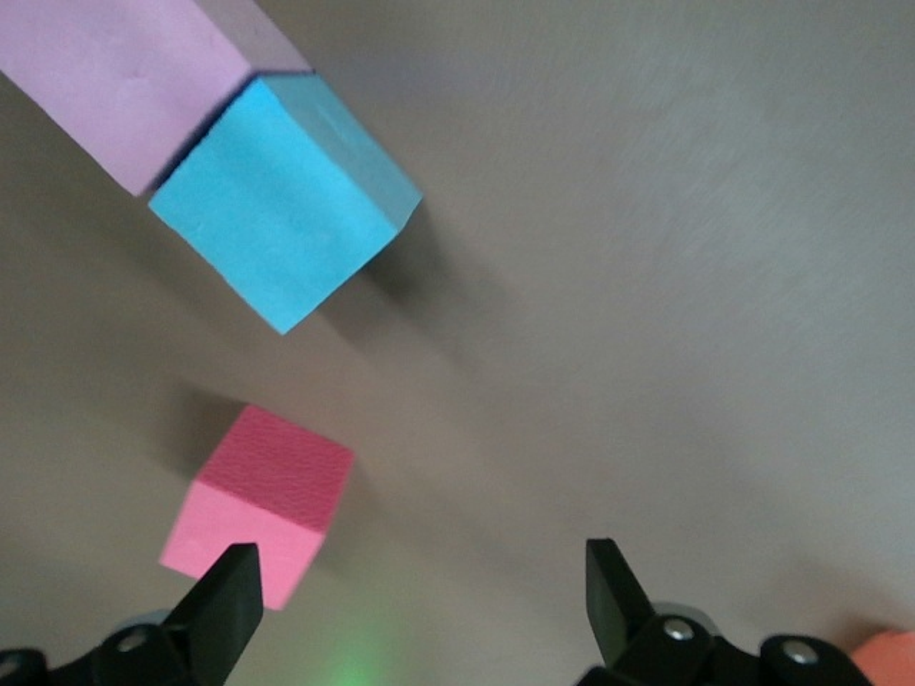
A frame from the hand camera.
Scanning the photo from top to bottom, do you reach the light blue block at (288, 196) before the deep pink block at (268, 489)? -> yes
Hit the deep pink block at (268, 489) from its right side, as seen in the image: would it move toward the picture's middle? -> no
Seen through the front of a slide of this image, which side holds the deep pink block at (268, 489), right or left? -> left
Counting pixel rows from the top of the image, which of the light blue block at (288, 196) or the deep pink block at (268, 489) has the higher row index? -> the deep pink block
